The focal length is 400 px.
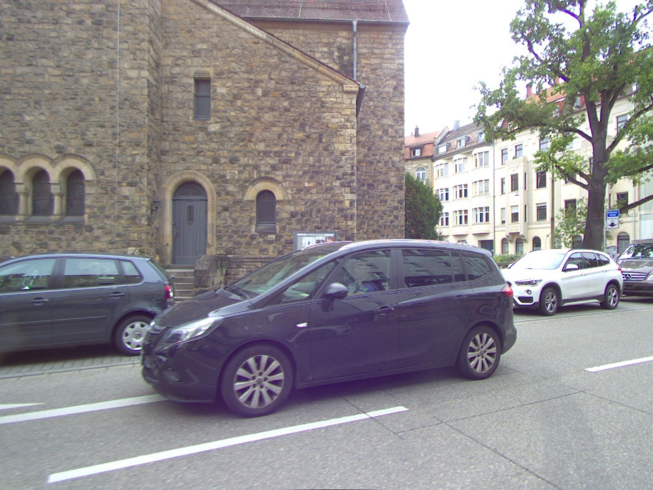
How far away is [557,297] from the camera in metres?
9.93

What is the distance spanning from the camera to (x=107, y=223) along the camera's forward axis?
12.5m

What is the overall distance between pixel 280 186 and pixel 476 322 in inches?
380

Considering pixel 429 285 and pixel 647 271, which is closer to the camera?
pixel 429 285

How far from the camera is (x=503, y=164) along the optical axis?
161ft

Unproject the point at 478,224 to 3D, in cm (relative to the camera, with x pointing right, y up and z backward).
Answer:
(2018, 254, -5269)

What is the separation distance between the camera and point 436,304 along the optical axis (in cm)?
458

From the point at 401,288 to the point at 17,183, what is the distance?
13.2 meters

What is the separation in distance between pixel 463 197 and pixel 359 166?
42.7 metres

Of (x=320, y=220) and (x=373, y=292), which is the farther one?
(x=320, y=220)

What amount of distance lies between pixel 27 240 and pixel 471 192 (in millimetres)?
51014

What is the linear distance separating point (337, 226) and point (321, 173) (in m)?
1.81

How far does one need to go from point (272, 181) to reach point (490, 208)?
44519 mm

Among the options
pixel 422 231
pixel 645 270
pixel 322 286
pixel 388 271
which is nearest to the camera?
pixel 322 286

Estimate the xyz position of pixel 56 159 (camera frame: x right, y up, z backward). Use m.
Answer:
(-8.18, 2.49, -12.42)

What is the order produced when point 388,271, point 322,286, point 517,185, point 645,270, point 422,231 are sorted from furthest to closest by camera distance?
point 517,185, point 422,231, point 645,270, point 388,271, point 322,286

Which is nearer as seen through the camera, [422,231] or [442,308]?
[442,308]

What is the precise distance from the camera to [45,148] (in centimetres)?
1244

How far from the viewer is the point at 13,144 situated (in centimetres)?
1247

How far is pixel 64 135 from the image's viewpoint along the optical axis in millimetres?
12465

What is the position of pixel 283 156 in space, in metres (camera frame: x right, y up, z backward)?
(-1.44, 2.87, -13.64)

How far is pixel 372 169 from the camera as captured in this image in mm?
16870

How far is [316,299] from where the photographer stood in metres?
4.00
